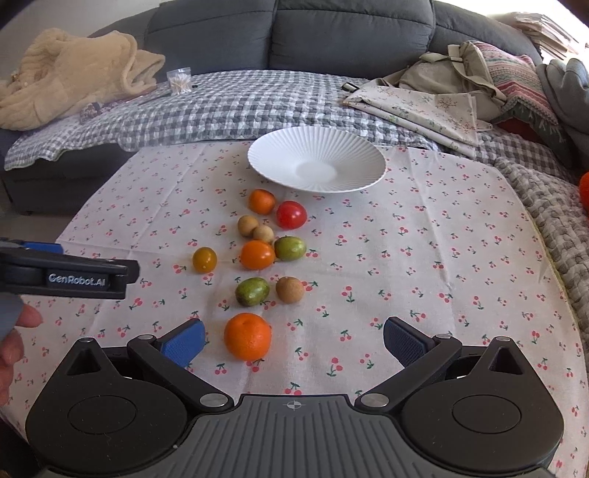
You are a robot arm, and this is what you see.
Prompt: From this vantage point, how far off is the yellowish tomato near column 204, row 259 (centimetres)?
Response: 29.5

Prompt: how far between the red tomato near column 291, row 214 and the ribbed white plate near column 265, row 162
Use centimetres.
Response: 12.4

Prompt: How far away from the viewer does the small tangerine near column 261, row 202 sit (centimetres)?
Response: 35.3

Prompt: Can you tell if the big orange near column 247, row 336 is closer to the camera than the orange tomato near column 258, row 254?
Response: yes

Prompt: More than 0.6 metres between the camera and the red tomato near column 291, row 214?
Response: no

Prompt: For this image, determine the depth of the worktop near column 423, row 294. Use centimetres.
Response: 27.6

